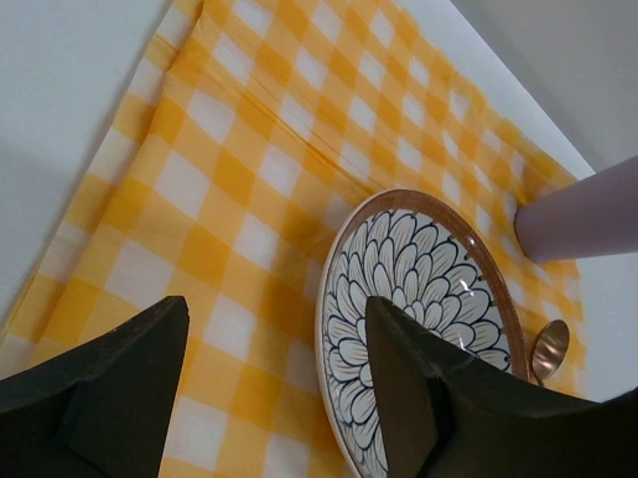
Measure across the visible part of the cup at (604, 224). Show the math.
Real span ≈ 7.3 cm
Edge pixels: (598, 172), (608, 254)
Span in the image = √((608 − 598)² + (254 − 172)²) = 83 px
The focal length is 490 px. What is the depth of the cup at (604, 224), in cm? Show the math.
Depth = focal length × real span / span in the image = 490 × 7.3 / 83 = 43.1 cm
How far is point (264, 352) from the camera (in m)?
0.245
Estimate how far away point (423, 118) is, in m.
0.407
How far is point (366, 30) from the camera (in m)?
0.381
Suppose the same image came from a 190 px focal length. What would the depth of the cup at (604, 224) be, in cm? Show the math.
Depth = focal length × real span / span in the image = 190 × 7.3 / 83 = 16.7 cm
